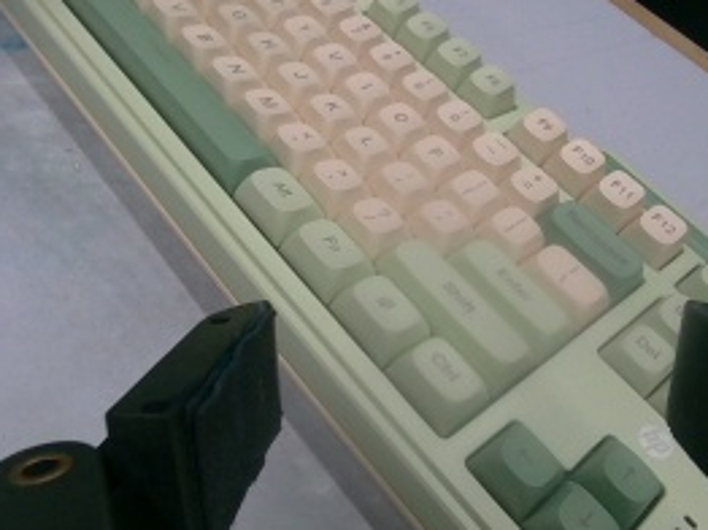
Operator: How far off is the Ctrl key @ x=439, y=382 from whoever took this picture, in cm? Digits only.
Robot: 14.5
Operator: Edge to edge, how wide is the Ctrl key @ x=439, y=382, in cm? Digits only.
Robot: 2.2
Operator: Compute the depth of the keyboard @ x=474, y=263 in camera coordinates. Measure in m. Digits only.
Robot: 0.172
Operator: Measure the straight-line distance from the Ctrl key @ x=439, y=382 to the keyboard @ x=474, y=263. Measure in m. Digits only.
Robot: 0.043
